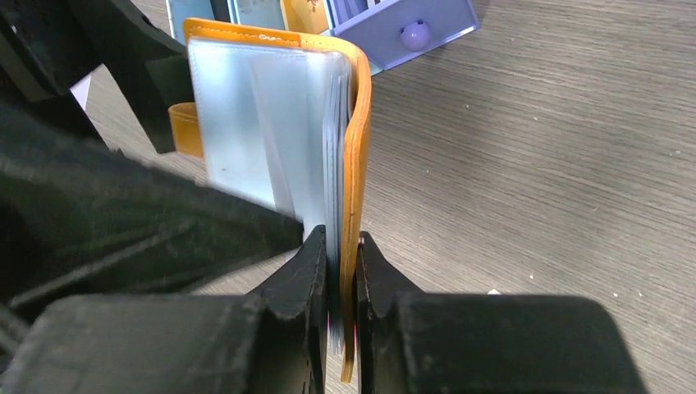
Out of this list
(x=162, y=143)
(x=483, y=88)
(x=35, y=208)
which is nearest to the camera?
(x=35, y=208)

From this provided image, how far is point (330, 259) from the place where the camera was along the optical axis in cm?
10.9

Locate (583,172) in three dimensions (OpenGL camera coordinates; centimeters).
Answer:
(14.2, 1.5, -21.4)

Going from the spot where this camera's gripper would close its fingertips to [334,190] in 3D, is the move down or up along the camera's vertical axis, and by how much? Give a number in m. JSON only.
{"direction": "up", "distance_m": 0.019}

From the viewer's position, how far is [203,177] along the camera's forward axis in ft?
1.263

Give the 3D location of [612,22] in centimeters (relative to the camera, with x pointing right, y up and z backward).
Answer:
(15.4, 10.3, -20.5)

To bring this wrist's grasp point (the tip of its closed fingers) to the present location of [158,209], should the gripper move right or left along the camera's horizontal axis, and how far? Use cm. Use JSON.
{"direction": "left", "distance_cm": 5.1}

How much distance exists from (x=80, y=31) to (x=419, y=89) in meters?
0.203

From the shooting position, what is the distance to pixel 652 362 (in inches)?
7.87

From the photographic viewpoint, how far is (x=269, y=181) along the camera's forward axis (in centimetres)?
16.8

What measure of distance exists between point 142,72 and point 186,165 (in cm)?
24.6

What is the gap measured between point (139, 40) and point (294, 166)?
91mm

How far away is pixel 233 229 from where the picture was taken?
11.1cm

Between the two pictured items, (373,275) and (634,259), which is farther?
(634,259)

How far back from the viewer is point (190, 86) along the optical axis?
0.173 meters

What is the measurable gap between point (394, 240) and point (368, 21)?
15.5 centimetres

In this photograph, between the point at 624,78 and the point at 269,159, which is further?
the point at 624,78

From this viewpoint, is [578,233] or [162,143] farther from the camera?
[578,233]

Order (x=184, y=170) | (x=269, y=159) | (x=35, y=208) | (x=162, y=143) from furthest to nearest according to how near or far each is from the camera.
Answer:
(x=184, y=170) > (x=162, y=143) > (x=269, y=159) > (x=35, y=208)

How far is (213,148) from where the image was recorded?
168mm

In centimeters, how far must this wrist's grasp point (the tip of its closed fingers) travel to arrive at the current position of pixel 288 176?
3.8

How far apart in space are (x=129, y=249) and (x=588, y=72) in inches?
9.92

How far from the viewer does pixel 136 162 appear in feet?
0.319

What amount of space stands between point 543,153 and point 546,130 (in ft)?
0.046

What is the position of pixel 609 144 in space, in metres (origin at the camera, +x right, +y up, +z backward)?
(0.153, 0.032, -0.207)

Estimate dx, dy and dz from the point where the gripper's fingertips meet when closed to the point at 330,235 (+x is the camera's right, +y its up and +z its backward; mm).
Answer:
(-3, 6, 42)

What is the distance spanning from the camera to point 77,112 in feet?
0.517
